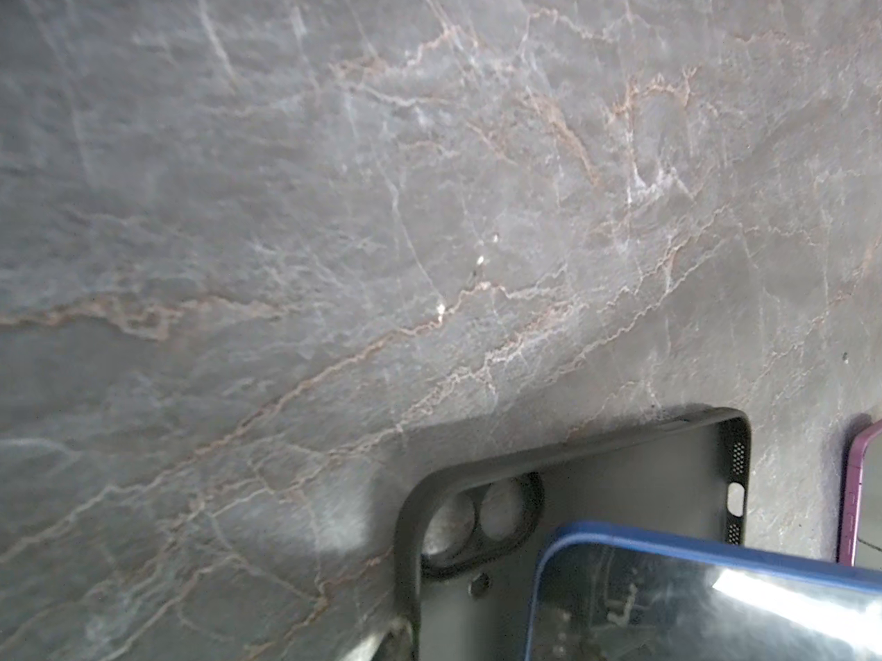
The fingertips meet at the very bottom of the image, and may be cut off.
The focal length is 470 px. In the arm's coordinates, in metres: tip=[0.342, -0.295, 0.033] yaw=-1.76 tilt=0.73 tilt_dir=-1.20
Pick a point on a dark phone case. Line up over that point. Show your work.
Dark phone case: pixel (651, 476)
Going straight down, the gripper lands at: (433, 607)
Gap right in the picture ≈ 0.082 m
Gap up in the picture ≈ 0.018 m
Picture right, in the arm's axes = (cos(yaw), sin(yaw)) = (cos(-1.76), sin(-1.76)) = (-0.188, -0.982)
Picture up, in the arm's axes = (-sin(yaw), cos(yaw)) = (0.982, -0.188)
Move = gap right × picture right + gap up × picture up = 0.082 × (-0.188, -0.982) + 0.018 × (0.982, -0.188) = (0.002, -0.084) m
New position = tip + move = (0.342, -0.295) + (0.002, -0.084) = (0.344, -0.379) m
Length of the move = √(0.002² + (-0.084)²) = 0.084 m
Lined up before moving (within 0.02 m)? 0.084 ≥ 0.02, so no
